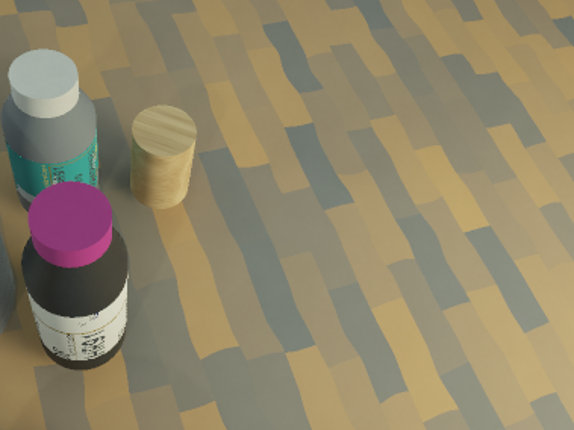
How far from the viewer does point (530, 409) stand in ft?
1.216

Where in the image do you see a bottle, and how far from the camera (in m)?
(76,276), 0.252 m

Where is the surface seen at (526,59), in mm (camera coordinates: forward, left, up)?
(520, -181, 118)

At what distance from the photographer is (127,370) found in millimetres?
334

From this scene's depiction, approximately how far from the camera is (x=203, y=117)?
1.397ft

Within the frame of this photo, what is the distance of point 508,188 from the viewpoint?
449 millimetres

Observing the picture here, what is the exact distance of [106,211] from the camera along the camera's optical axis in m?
0.247

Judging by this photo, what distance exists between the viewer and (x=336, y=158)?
432mm

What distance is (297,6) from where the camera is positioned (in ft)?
1.633

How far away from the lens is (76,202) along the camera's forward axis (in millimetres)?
247

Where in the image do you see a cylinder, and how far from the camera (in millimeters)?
[161,156], 341 millimeters
